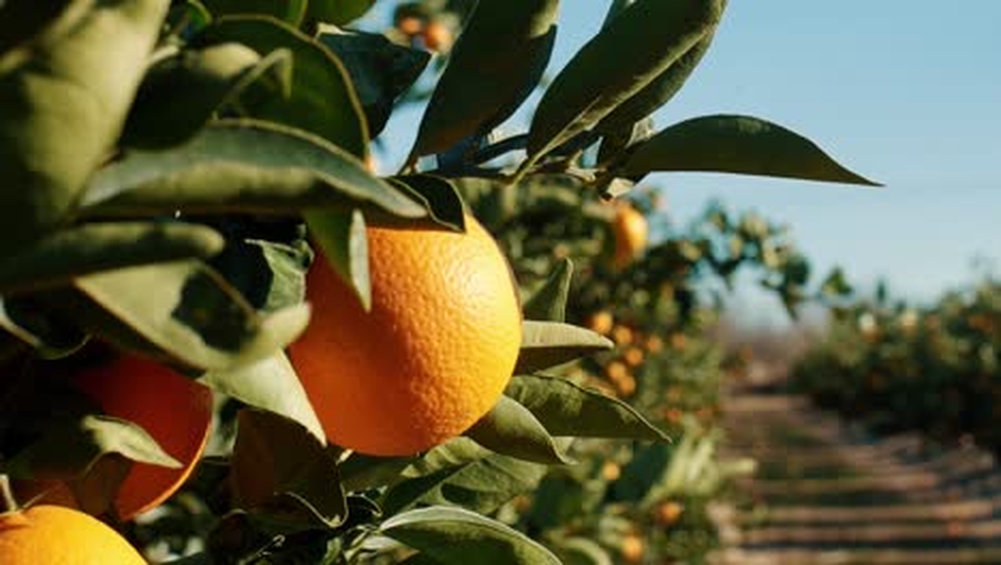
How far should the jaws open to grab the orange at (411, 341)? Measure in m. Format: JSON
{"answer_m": 0.08}

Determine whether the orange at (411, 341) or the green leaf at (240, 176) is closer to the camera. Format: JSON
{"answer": "green leaf"}

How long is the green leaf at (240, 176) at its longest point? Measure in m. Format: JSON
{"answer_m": 0.08}

